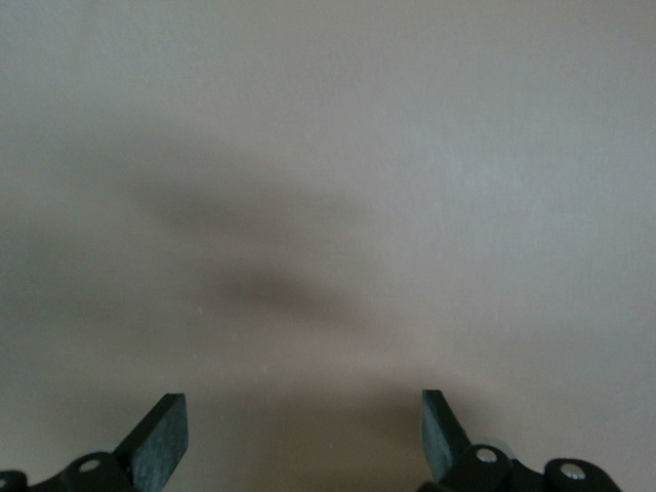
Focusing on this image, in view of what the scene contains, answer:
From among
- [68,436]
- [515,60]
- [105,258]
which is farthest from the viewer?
[68,436]

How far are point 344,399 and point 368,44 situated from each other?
242 millimetres

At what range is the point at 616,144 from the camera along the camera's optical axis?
25.3cm

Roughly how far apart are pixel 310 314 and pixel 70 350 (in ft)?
0.592

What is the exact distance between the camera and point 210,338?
286 mm

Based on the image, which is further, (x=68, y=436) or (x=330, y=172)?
(x=68, y=436)

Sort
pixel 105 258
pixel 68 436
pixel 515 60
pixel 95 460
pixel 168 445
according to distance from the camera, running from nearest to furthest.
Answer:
pixel 95 460, pixel 168 445, pixel 515 60, pixel 105 258, pixel 68 436

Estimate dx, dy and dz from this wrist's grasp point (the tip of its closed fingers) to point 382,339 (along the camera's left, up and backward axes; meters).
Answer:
(-0.047, -0.001, -0.117)

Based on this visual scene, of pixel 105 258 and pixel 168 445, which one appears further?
pixel 105 258

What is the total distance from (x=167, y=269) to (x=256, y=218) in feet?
0.240

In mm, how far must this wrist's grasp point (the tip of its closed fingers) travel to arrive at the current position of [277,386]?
135

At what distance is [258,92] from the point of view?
0.254 metres

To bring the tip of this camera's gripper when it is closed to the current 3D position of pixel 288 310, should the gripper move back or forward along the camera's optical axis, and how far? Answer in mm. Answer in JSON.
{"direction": "forward", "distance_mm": 115}

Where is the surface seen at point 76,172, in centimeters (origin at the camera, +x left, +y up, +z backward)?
(17.3, 5.3, -26.7)

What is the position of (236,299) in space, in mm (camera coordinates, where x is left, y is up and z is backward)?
(67, -35, -280)

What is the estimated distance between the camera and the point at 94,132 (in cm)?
26.1

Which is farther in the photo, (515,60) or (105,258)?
(105,258)

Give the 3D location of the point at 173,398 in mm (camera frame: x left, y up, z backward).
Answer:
(57, -53, -143)

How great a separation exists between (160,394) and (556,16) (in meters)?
0.369

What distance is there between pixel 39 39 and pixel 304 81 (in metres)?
0.171

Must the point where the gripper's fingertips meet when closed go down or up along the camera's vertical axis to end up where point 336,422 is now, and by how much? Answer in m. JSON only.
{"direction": "down", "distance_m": 0.066}

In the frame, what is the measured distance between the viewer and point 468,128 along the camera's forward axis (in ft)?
0.834

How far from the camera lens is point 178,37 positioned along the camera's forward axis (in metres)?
0.249

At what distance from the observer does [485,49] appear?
0.245 meters

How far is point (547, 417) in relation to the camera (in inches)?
11.37

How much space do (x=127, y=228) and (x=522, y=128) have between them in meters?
0.271

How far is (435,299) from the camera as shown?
0.275m
